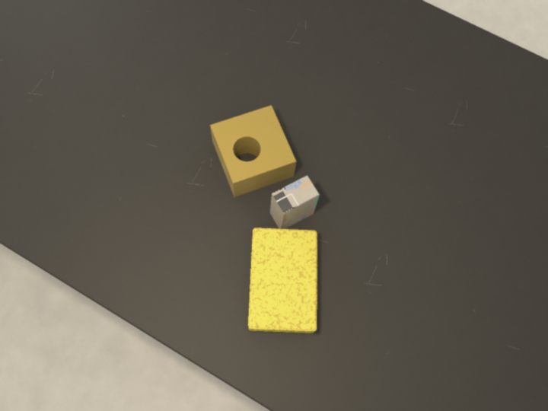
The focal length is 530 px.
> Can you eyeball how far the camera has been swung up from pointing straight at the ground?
20°
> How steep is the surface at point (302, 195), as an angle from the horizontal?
0°
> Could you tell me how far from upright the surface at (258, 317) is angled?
90°
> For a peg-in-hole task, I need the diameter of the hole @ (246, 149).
3.2 cm
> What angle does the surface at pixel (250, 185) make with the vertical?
0°
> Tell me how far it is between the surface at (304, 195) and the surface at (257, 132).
10.3 cm
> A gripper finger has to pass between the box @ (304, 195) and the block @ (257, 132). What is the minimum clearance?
2.8 cm
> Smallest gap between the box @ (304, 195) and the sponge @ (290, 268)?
0.5 cm
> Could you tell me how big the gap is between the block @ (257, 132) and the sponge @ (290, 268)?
5.3 cm
